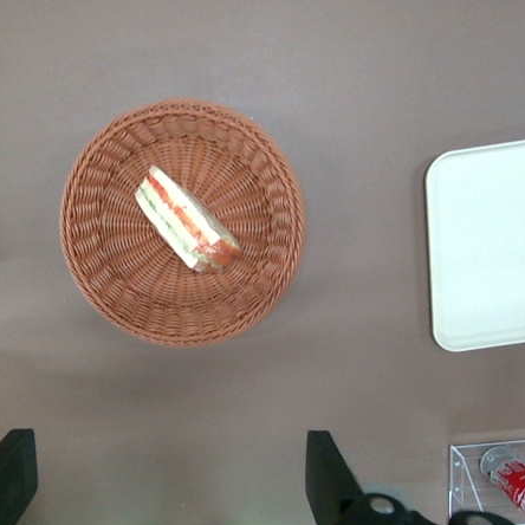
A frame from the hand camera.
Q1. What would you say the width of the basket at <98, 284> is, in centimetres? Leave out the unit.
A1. 29.1

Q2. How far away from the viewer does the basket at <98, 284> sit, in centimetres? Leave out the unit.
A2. 58.2

